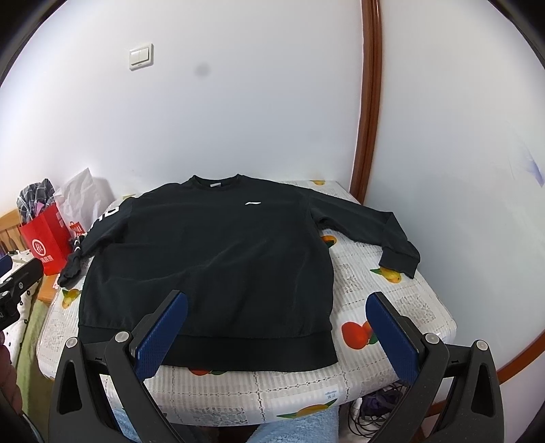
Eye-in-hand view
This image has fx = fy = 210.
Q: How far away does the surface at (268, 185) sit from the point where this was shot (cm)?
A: 72.0 centimetres
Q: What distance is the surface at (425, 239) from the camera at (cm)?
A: 51.5 centimetres
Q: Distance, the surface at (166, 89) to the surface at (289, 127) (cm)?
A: 45.2 centimetres
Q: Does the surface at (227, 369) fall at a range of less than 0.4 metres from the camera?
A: Yep
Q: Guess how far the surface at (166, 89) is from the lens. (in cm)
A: 50.3 centimetres
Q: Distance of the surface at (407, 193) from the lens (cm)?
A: 57.3 centimetres
